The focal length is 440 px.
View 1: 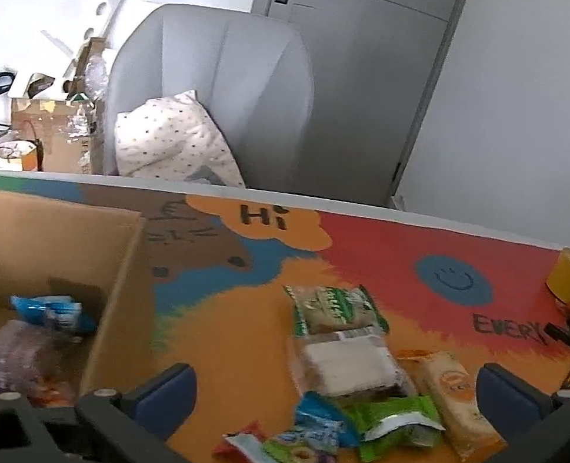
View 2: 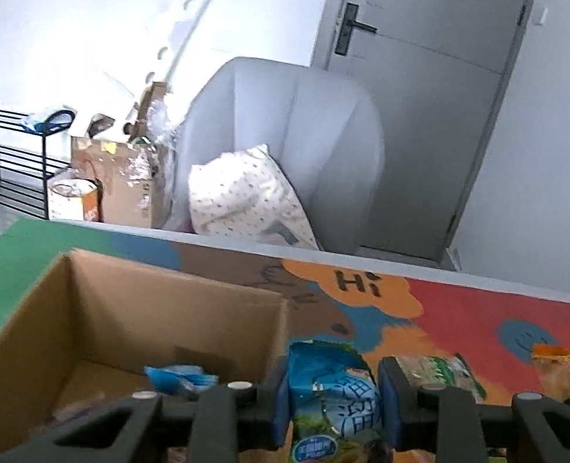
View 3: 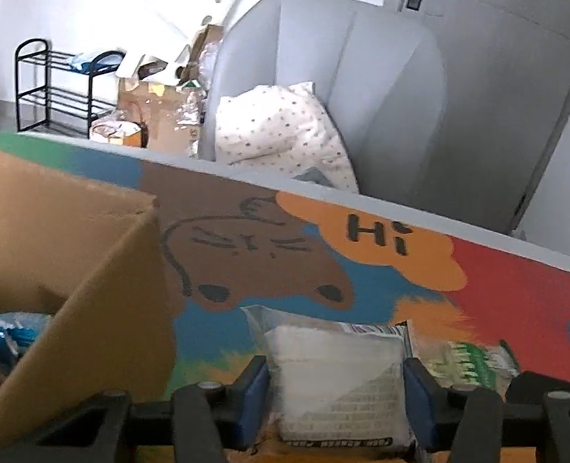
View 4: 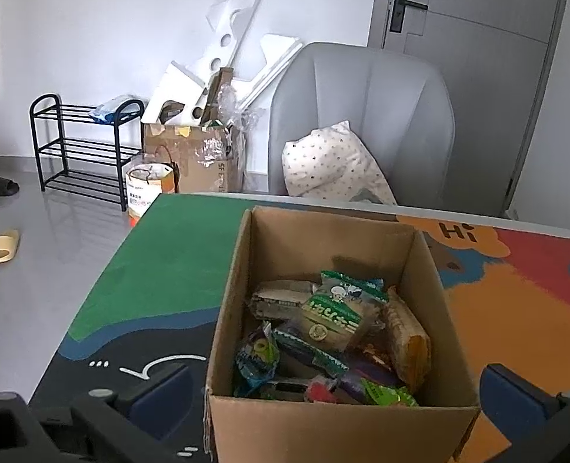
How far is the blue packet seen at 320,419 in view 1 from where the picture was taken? 243 mm
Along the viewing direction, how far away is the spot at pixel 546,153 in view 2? 1382 mm
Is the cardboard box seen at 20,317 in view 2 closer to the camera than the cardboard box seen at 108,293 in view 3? No
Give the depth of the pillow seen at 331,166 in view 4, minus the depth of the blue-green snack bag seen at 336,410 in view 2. 941 mm
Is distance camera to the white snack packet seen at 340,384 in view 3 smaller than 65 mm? No
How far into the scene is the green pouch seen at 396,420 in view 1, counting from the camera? 255 mm
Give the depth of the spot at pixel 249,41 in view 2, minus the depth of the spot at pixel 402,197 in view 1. -309 mm
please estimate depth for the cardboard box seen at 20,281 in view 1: 271 mm
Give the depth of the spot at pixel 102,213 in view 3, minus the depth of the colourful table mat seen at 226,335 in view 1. -182 mm
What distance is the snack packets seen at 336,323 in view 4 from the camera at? 327 mm
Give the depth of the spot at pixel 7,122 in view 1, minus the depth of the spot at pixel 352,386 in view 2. 1484 mm
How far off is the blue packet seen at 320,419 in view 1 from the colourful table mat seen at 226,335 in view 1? 113 mm
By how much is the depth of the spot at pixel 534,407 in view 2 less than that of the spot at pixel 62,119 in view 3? 2002 mm
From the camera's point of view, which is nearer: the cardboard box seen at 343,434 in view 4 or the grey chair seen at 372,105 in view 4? The cardboard box
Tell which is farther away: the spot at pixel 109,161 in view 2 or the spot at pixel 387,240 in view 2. The spot at pixel 387,240 in view 2
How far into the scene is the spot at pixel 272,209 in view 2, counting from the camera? 1012 mm
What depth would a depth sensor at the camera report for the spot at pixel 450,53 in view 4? 1801 mm
